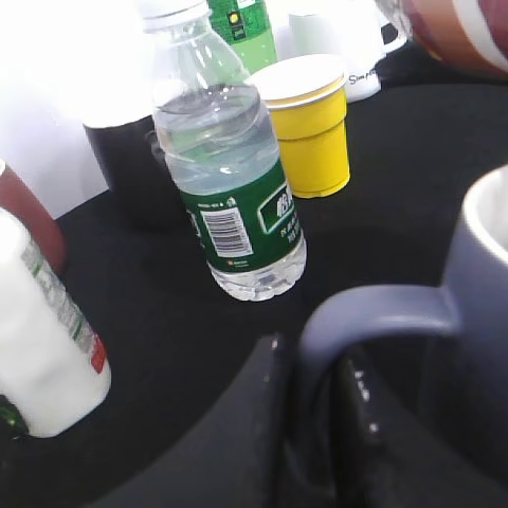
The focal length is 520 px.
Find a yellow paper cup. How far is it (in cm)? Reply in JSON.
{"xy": [306, 126], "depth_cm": 34.5}
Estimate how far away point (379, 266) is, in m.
0.302
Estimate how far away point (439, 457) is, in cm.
7.2
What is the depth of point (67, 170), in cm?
44.3
